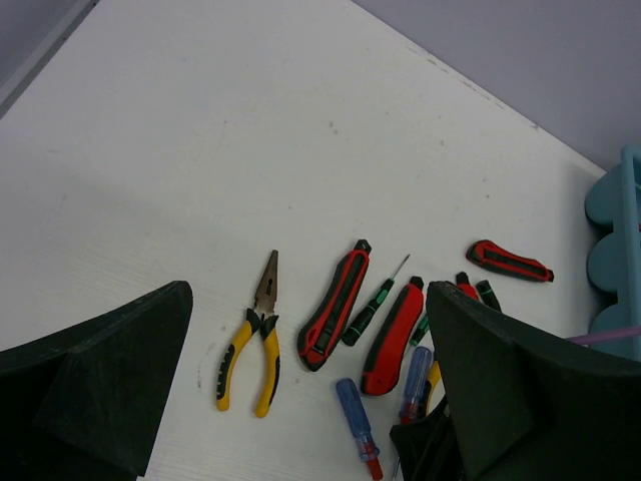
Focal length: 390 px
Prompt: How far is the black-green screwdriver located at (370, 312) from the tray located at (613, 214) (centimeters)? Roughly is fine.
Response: Around 46 cm.

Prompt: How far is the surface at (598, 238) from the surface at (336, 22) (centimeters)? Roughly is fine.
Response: Around 57 cm.

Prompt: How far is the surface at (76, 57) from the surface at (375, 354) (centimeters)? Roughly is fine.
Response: Around 44 cm.

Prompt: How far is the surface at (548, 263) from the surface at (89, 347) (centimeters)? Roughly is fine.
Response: Around 65 cm.

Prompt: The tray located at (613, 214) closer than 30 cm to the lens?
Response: No.

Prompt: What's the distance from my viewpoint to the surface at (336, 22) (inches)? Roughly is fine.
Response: Around 22 in.

